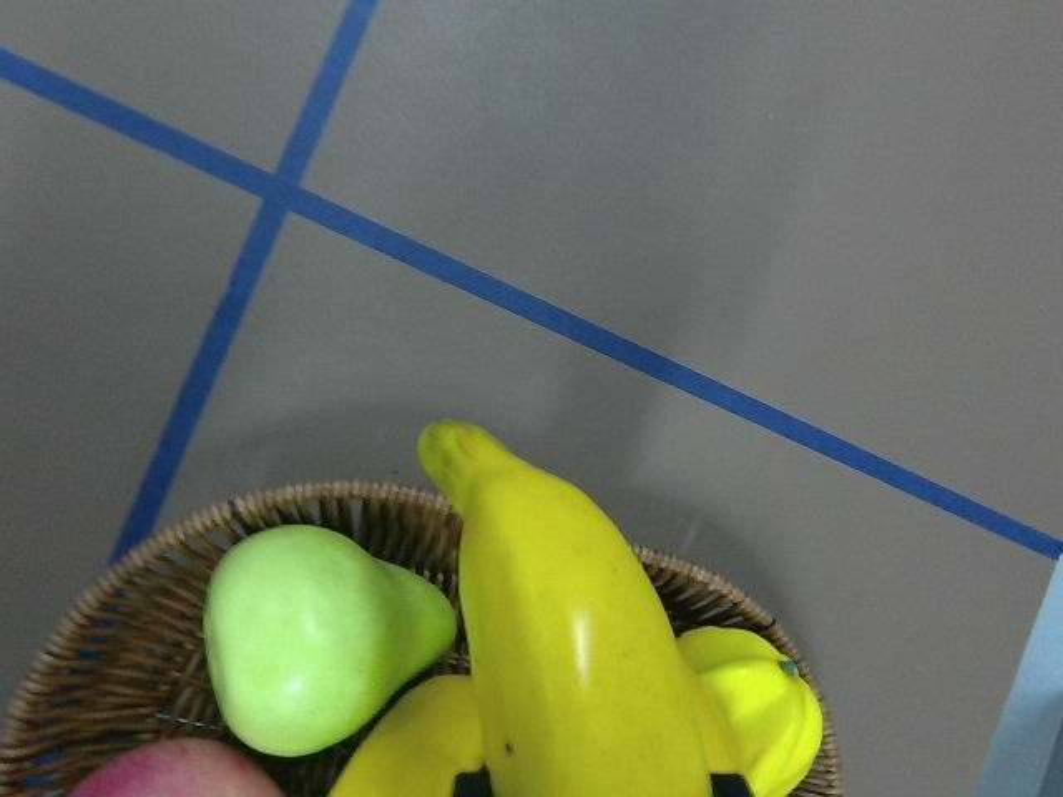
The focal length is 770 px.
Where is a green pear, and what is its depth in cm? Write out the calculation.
Pixel: (318, 640)
Opposite edges: (236, 546), (379, 710)
Span in pixels = √((379 - 236)² + (710 - 546)²) = 218 px
Real span ≈ 7.0 cm
Distance = focal length × real span / span in pixels = 770 × 7.0 / 218 = 24.7 cm
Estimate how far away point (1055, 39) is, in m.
0.373
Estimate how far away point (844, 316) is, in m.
0.355
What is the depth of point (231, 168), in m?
0.295
